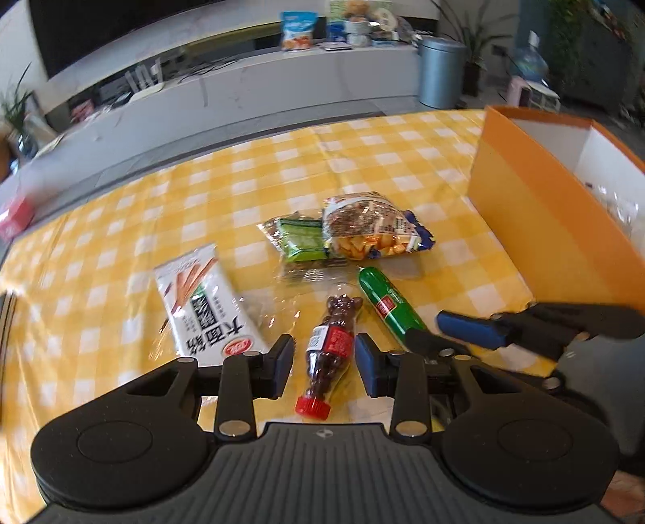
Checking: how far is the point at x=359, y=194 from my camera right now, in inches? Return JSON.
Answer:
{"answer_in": 9.7}
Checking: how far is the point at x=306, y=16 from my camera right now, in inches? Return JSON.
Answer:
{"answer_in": 46.4}
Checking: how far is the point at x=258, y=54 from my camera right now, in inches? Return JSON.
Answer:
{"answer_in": 51.5}
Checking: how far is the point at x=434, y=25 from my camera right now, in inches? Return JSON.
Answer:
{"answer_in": 52.5}
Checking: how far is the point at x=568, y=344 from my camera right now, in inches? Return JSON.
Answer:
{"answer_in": 4.4}
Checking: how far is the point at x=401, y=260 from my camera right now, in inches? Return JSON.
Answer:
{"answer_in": 10.2}
